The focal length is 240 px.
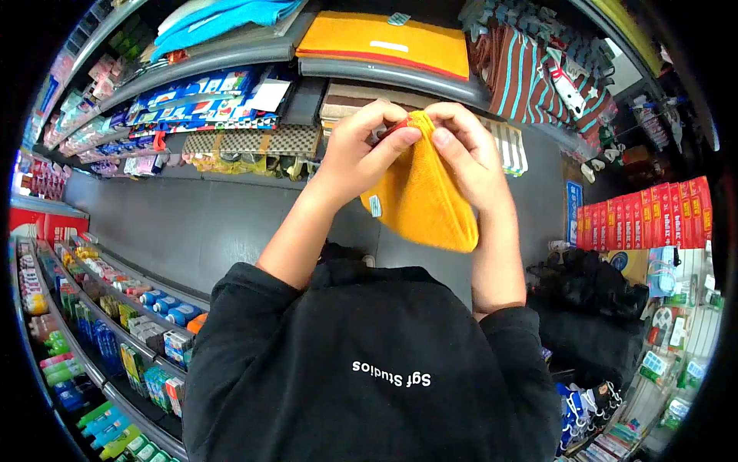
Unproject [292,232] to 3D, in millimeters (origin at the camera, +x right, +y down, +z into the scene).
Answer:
(-90, -6, 263)

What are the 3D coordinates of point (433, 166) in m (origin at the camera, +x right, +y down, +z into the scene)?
(0.059, -0.067, 0.207)

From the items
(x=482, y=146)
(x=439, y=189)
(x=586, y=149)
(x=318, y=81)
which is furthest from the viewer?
(x=586, y=149)

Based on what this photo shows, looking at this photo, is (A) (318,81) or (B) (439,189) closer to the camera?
(B) (439,189)

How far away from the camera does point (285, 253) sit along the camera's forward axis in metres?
0.273

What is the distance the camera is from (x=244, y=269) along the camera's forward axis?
27.6 centimetres

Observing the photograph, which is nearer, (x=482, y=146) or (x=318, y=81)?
(x=482, y=146)

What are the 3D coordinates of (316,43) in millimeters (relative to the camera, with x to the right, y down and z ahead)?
(-107, -390, 345)

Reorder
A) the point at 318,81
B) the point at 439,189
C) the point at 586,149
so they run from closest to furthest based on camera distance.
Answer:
the point at 439,189 < the point at 318,81 < the point at 586,149

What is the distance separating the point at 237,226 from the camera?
156.3 cm

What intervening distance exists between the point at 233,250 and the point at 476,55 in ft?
5.880

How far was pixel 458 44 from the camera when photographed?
366 millimetres

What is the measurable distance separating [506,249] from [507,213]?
55mm

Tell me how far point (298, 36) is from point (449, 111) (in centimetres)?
38.0

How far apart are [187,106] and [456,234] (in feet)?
2.894

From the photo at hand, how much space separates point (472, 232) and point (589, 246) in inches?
78.75

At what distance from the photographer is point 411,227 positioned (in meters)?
0.304

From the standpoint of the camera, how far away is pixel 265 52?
32.6cm

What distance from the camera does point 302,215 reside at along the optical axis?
0.252 metres

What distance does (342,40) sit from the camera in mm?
348

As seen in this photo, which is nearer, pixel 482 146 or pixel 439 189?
pixel 482 146

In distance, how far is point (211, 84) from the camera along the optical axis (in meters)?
0.425

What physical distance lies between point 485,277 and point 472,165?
0.558 feet
